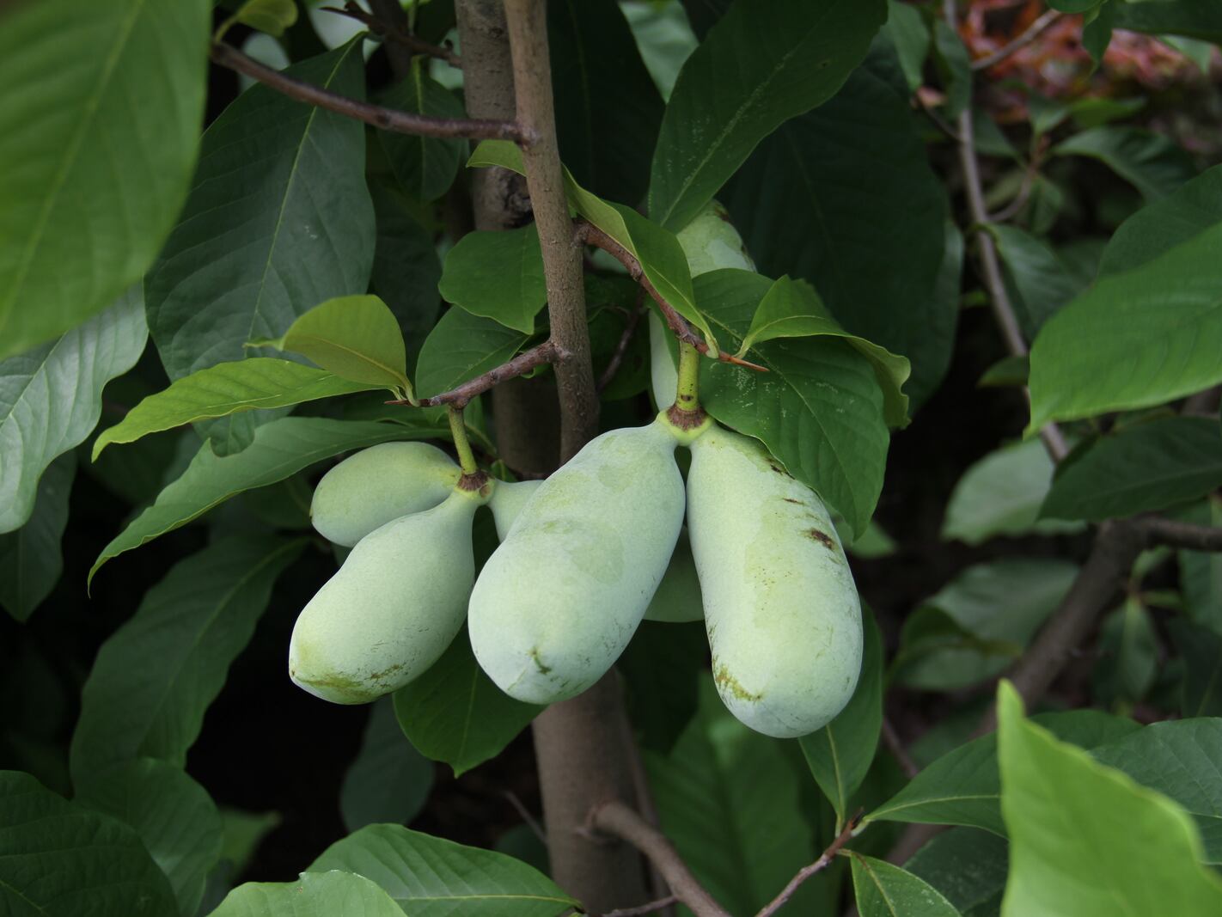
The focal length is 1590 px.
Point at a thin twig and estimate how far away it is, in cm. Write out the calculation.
Location: (364, 109)
Opposite edges: (210, 59), (524, 142)
Span in pixels = sqrt((524 - 210)**2 + (142 - 59)**2) = 325 px
Actual span ~ 10.0 cm
Depth = focal length * actual span / span in pixels = 1590 * 10.0 / 325 = 48.9 cm
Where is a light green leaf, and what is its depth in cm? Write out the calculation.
Location: (252, 472)
Opposite edges: (87, 577), (444, 430)
Span in pixels = sqrt((444 - 87)**2 + (577 - 430)**2) = 386 px
Actual span ~ 14.5 cm
Depth = focal length * actual span / span in pixels = 1590 * 14.5 / 386 = 59.7 cm
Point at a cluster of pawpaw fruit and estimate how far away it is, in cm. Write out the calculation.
Location: (588, 573)
Opposite edges: (340, 570), (852, 582)
Span in pixels = sqrt((852 - 340)**2 + (582 - 570)**2) = 512 px
Actual span ~ 16.4 cm
Depth = focal length * actual span / span in pixels = 1590 * 16.4 / 512 = 50.9 cm
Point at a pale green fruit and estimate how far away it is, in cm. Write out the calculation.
Location: (770, 589)
Opposite edges: (724, 429), (809, 731)
Span in pixels = sqrt((809 - 724)**2 + (731 - 429)**2) = 314 px
Actual span ~ 9.8 cm
Depth = focal length * actual span / span in pixels = 1590 * 9.8 / 314 = 49.6 cm
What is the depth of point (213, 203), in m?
0.621
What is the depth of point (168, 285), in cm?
60.7
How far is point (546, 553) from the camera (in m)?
0.485
